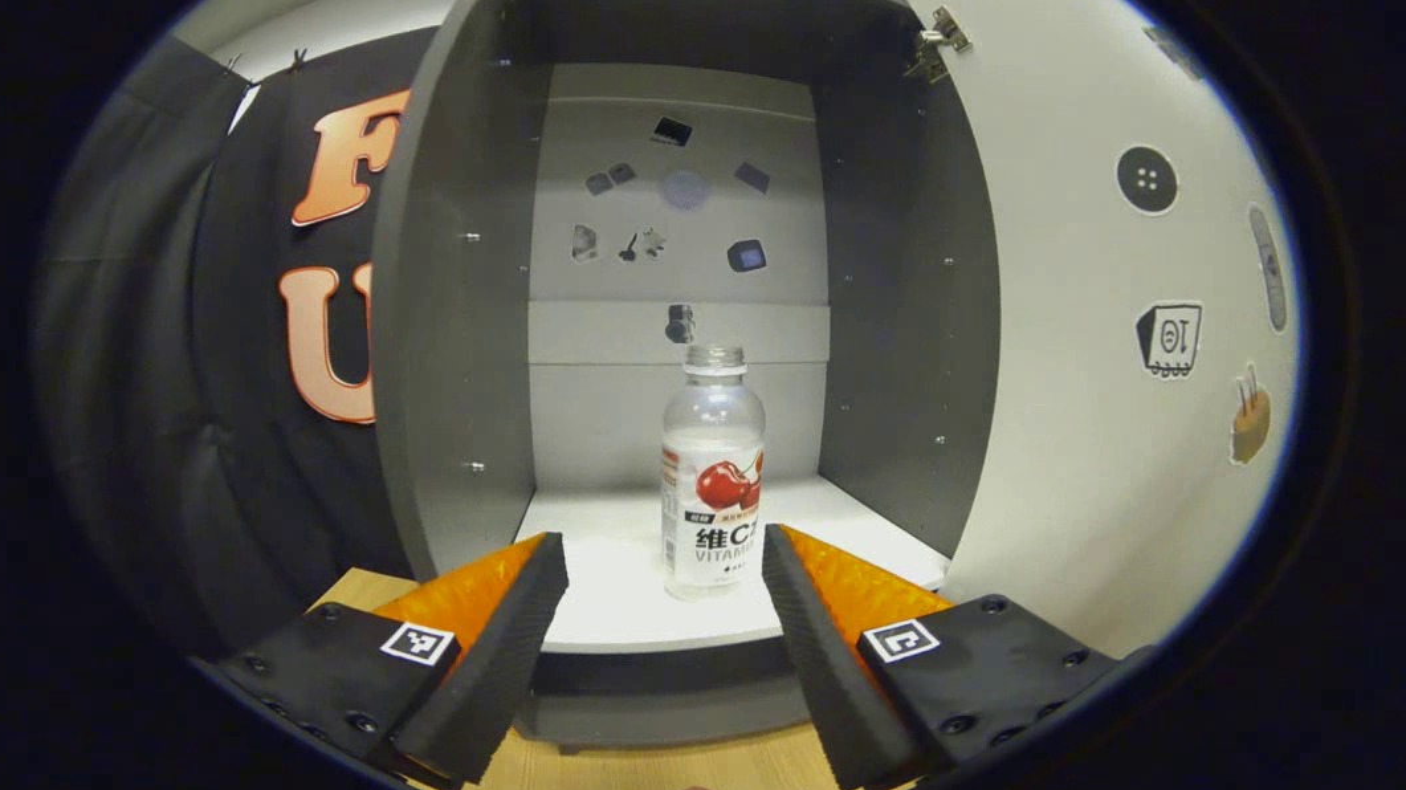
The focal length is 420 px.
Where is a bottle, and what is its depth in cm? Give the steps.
Location: (713, 414)
Edge pixels: (661, 471), (759, 474)
Size in pixels = sqrt((759 - 661)^2 + (474 - 471)^2) = 98 px
True size ≈ 5.8 cm
Distance from the camera = focal length * true size / size in pixels = 420 * 5.8 / 98 = 24.9 cm
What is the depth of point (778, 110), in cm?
47.7
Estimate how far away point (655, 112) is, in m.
0.47
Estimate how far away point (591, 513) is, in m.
0.40
